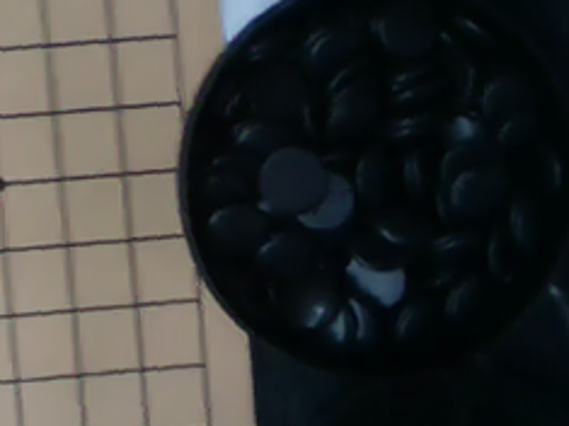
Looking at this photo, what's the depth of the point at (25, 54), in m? 0.373 m.
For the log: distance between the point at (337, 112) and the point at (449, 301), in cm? 7.2 cm.
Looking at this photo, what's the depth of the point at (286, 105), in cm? 35.0 cm.
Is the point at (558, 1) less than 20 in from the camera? Yes.
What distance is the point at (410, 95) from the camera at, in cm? 35.5 cm.
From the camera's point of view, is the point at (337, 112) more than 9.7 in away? Yes.
